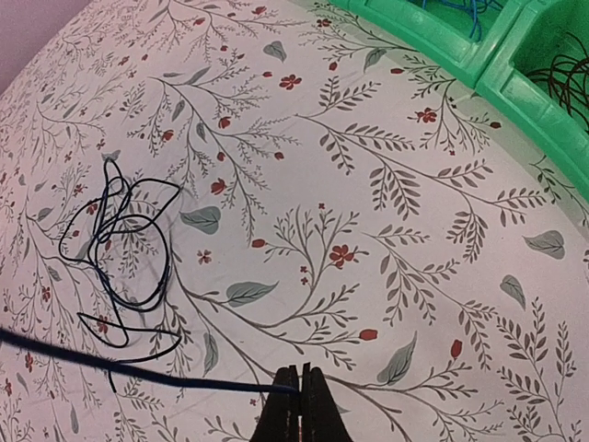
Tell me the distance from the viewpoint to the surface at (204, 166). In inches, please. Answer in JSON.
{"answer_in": 8.7}
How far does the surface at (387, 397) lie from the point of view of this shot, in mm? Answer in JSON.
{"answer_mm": 145}
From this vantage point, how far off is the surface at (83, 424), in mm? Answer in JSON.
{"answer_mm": 173}
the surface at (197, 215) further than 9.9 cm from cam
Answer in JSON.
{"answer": true}
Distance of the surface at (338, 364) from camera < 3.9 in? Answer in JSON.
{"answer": false}
